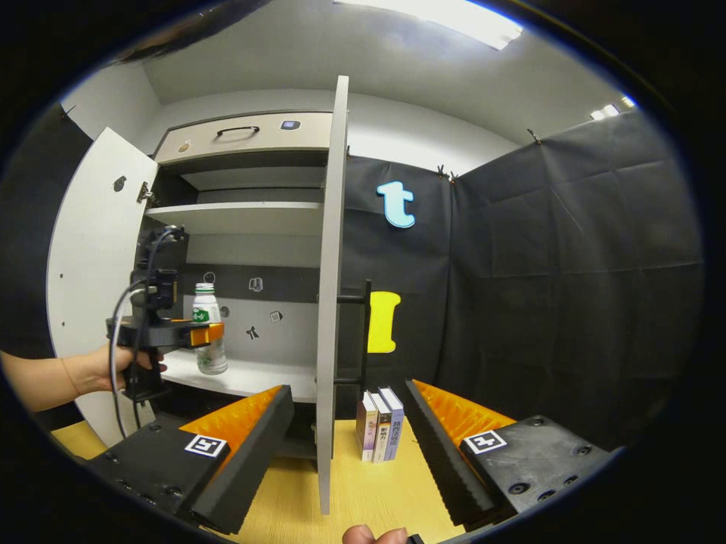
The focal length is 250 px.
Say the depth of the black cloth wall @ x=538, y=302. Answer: roughly 69.9 cm
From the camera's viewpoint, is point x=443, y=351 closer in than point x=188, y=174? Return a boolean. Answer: false
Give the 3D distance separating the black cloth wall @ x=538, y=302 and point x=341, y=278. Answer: roughly 82.1 cm
